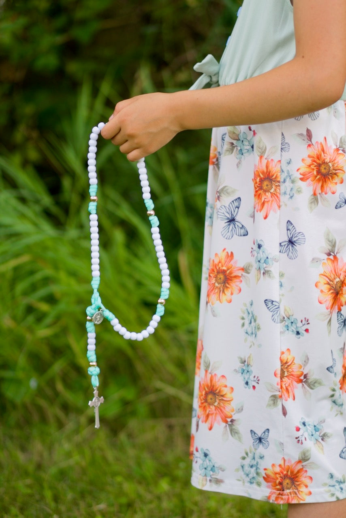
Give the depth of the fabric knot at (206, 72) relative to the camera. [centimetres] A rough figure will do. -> 98 centimetres
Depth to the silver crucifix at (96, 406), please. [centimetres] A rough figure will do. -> 97 centimetres
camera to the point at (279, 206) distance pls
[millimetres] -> 910 millimetres
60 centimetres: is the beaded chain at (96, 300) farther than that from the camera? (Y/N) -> Y
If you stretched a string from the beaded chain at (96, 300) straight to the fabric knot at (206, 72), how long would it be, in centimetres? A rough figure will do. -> 27 centimetres
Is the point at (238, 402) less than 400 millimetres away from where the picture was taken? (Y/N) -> N
